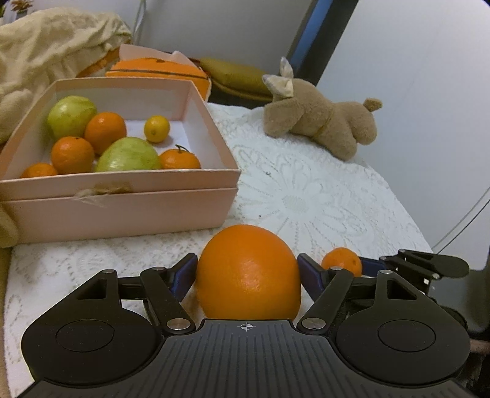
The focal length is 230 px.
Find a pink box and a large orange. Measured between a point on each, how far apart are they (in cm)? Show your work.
Pink box: pixel (122, 181), depth ≈ 12.6 cm
Large orange: pixel (248, 275), depth ≈ 10.9 cm
Gap across the image ≈ 9.1 cm
Depth gap = 12.6 - 10.9 = 1.7 cm
Distance = sqrt(gap across the image^2 + depth gap^2) = sqrt(9.1^2 + 1.7^2) = 9.3 cm
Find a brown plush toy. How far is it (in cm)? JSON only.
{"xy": [322, 125], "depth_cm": 38.4}
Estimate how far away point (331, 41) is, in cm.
223.8
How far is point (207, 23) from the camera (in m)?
1.286
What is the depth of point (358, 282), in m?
0.087
